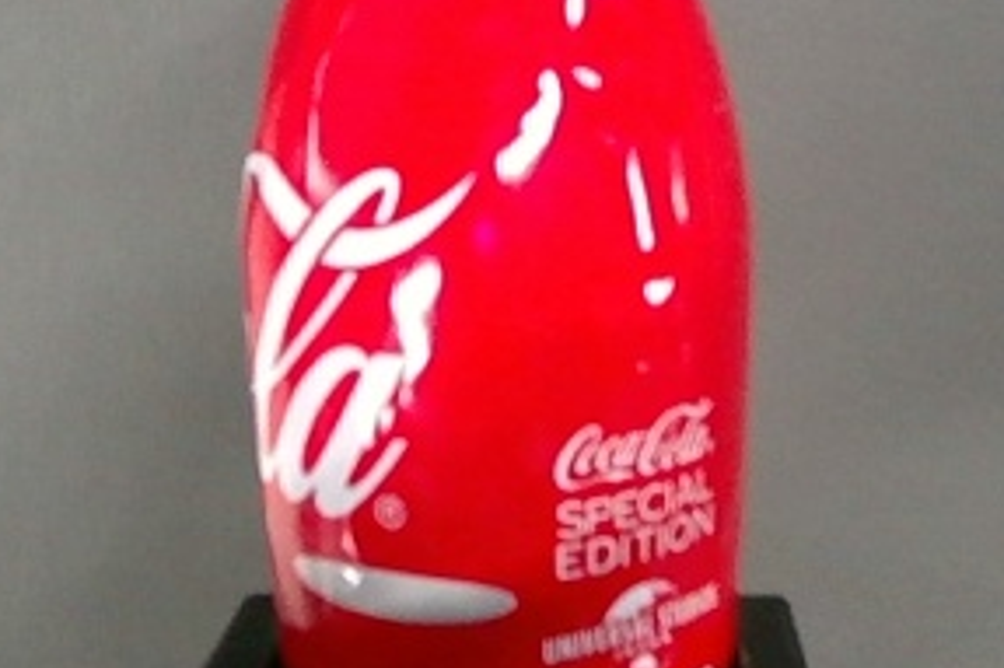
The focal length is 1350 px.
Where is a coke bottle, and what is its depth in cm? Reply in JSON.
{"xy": [491, 218], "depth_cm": 10.9}
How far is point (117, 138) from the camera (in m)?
0.311
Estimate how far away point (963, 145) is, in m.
0.331
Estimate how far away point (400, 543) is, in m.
0.114
